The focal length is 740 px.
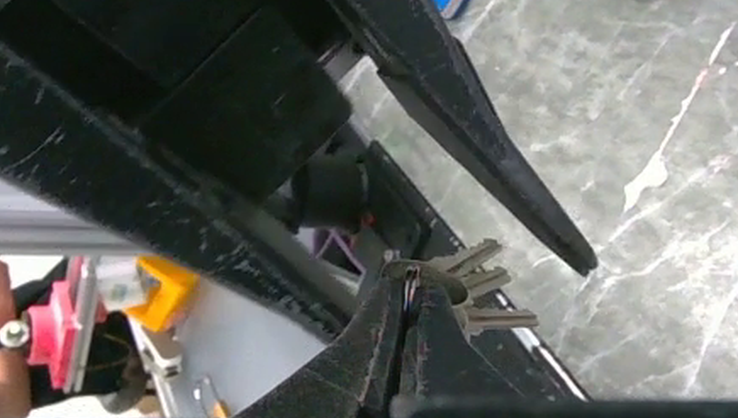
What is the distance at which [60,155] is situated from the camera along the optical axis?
13.8 centimetres

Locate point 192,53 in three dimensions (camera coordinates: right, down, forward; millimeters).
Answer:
(-37, -33, 159)

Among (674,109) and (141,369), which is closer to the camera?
(674,109)

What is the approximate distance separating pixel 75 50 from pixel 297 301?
6.7 centimetres

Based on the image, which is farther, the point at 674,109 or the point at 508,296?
the point at 508,296

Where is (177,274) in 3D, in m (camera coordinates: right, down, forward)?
(-0.236, 0.081, 0.947)

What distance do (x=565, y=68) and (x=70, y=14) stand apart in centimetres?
35.8

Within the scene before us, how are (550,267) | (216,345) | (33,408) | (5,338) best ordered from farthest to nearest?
1. (33,408)
2. (5,338)
3. (216,345)
4. (550,267)

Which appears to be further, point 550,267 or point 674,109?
point 550,267

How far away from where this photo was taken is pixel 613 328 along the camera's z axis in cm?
40.8

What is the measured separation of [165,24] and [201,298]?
33.22 inches

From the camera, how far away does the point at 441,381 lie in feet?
0.291

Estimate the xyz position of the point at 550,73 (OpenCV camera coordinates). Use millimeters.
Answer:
(117, -86, 461)

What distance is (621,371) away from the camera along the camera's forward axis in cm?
40.2

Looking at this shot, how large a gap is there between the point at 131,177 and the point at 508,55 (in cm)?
39.2

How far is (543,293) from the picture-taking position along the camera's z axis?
0.457 metres

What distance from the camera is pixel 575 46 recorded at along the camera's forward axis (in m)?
0.444

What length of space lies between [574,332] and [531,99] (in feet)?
0.499

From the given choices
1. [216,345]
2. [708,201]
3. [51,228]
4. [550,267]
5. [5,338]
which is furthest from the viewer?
[5,338]

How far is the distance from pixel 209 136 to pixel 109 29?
0.036 m

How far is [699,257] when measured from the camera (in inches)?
14.32

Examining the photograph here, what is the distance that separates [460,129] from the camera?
5.91 inches

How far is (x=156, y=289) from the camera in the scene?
972mm
